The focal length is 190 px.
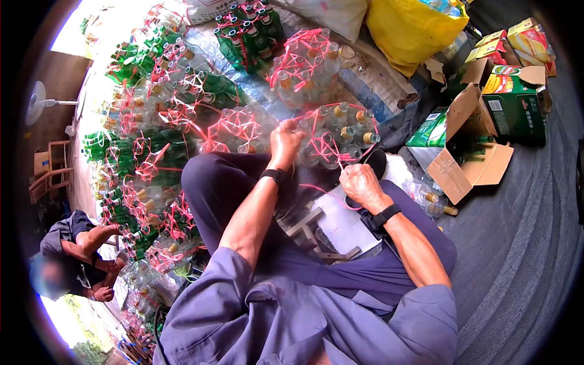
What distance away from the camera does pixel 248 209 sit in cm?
35.4

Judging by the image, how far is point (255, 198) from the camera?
1.216ft

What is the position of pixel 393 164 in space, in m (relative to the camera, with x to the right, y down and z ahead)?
(0.374, -0.077, 0.726)

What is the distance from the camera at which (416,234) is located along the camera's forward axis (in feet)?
0.984

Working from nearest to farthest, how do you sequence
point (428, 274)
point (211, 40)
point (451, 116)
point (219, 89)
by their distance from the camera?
point (428, 274), point (451, 116), point (219, 89), point (211, 40)

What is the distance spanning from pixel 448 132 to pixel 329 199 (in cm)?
51.2

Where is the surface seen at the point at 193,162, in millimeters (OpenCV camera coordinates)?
(-217, -39, 318)

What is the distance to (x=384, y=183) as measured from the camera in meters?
0.680

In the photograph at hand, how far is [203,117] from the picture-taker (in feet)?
1.882

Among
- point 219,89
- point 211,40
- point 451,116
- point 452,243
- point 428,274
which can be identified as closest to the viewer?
point 428,274

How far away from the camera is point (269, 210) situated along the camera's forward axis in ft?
1.264

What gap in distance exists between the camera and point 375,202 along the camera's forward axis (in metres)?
0.359

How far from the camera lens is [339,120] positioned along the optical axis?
0.583 metres

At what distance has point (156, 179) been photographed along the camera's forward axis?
24.19 inches

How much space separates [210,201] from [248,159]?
7.56 inches

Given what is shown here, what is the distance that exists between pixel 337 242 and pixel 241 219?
0.555 metres

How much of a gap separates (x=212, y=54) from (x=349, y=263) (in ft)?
3.365

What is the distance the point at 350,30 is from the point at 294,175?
68.2 centimetres

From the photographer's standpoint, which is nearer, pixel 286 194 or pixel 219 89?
pixel 219 89

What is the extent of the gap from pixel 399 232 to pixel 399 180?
0.479m

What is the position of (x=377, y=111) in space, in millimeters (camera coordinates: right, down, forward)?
(308, -303, 715)

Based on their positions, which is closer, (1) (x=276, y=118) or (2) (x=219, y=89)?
(2) (x=219, y=89)
